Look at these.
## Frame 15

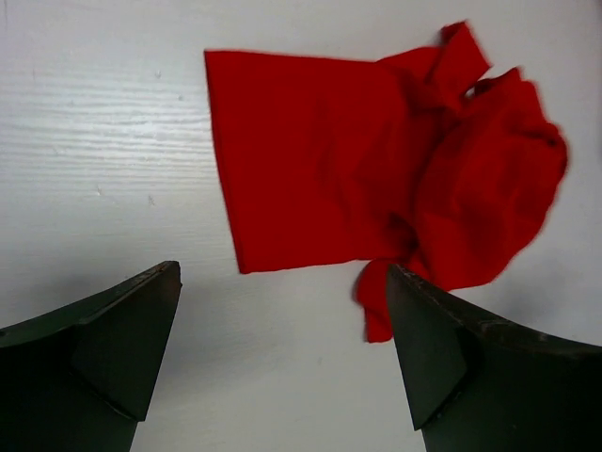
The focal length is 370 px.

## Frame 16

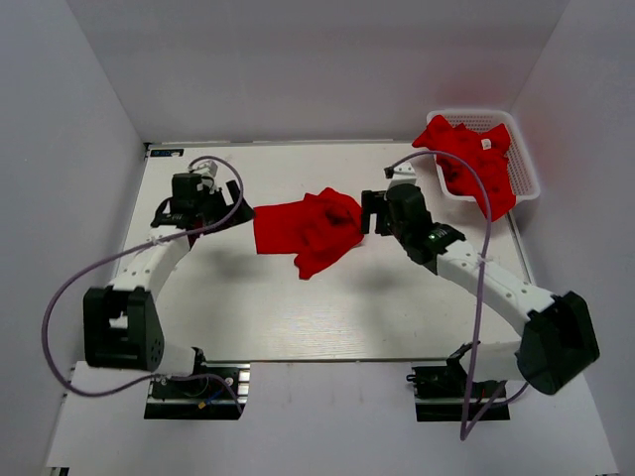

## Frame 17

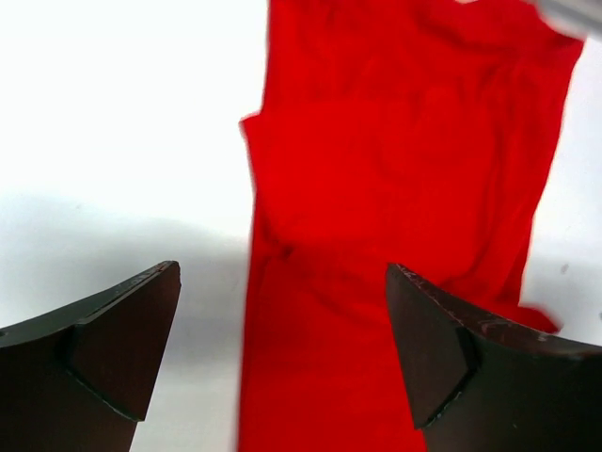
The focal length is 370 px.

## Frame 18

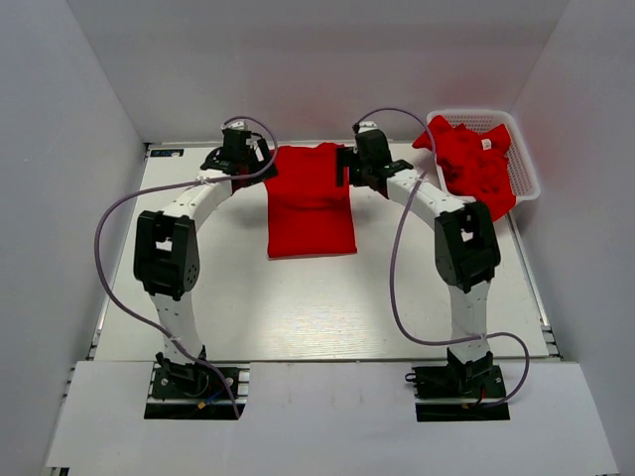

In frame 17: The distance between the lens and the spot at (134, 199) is 23.3 centimeters.
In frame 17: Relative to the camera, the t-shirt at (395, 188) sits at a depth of 28.1 centimeters.
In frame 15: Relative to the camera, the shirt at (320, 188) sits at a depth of 29.8 centimeters.
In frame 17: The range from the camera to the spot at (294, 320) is 26.9 centimeters.
